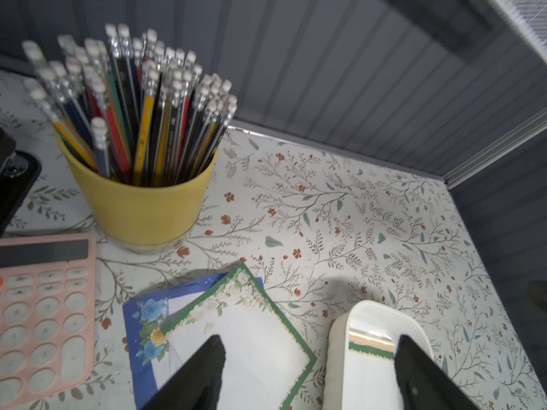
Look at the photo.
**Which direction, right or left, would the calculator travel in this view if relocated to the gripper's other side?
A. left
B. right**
B. right

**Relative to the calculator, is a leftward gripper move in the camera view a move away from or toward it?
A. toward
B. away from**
A. toward

